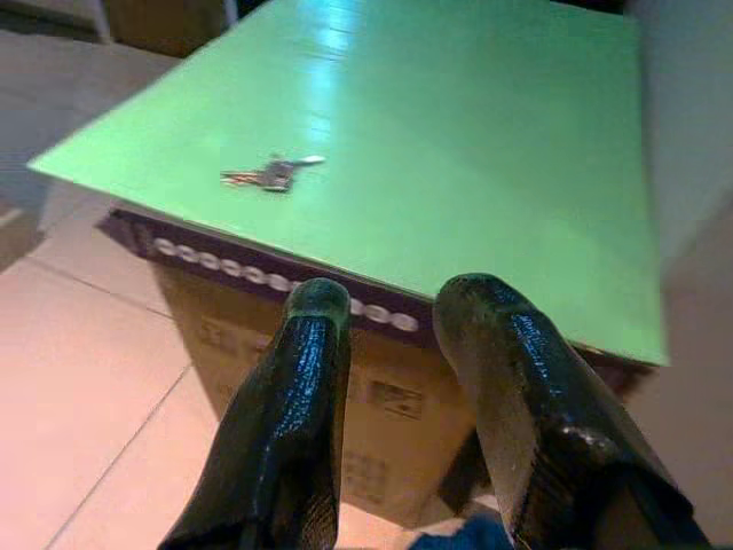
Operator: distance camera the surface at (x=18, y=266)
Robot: ~1.017 meters
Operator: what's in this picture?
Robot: a dark two-fingered gripper is reaching toward a green surface on top of a cardboard box, with a small bunch of keys lying on it.
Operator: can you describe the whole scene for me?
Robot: a bright green board or sheet sits on top of a brown cardboard box, with a small bunch of keys near its left side and a shiny reflection behind them. two dark, glossy gripper fingers reach in from the bottom of the view. the floor around the box is pale tile, and there's a plain wall on the right.
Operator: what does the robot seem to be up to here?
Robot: probably picking up the keys
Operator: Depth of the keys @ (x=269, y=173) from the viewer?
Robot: ~0.354 meters
